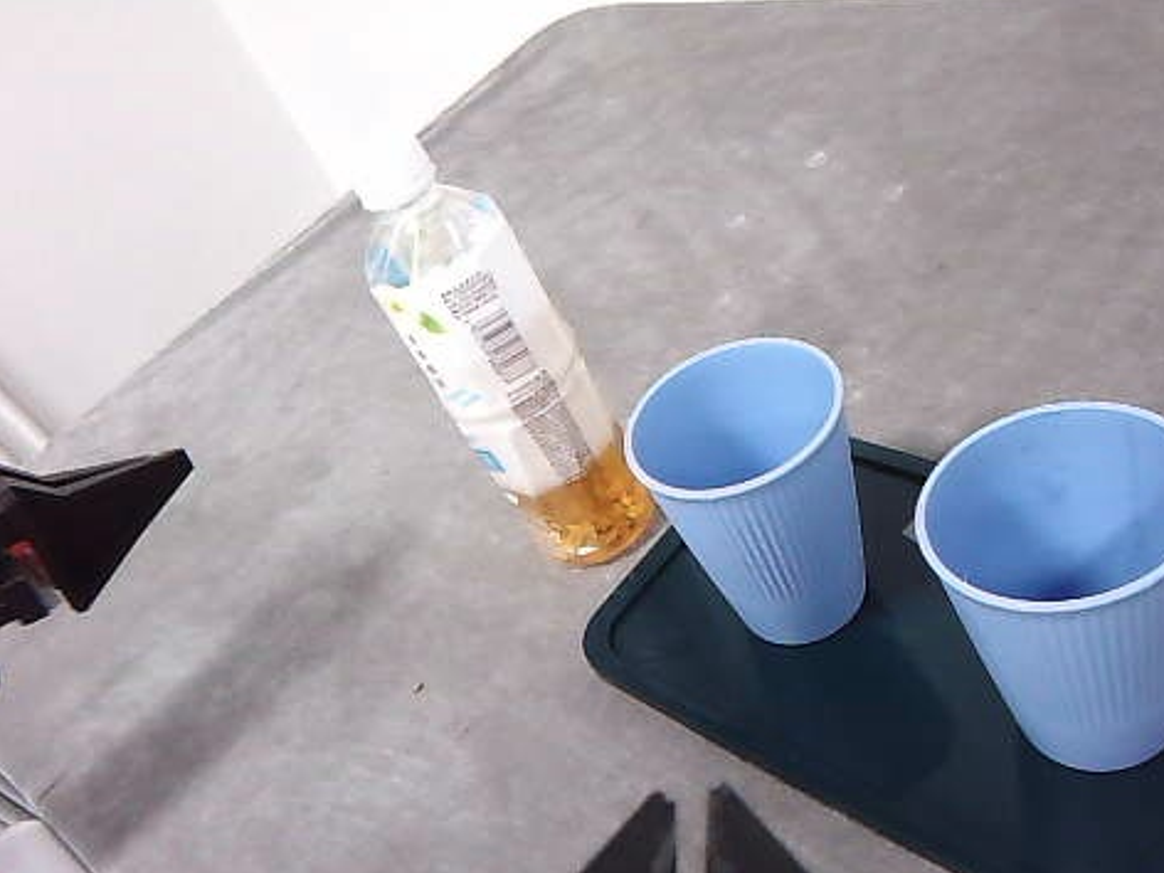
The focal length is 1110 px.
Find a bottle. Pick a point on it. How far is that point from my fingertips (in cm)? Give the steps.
Where the fingertips would meet: pixel (694, 827), depth ≈ 12.3 cm
Bottle: pixel (450, 274), depth ≈ 42.5 cm
Forward = object depth - fingertip depth = 42.5 - 12.3 = 30.2 cm
Right of the fingertips ≈ -9.1 cm
Down from the fingertips ≈ -13.9 cm
Total distance = √(forward² + right² + down²) = √(30.2² + (-9.1)² + (-13.9)²) = 34.5 cm
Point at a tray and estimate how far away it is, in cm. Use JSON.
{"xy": [881, 718], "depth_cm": 42.9}
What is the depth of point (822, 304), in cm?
61.7
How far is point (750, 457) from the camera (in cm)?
45.7
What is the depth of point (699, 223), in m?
0.72
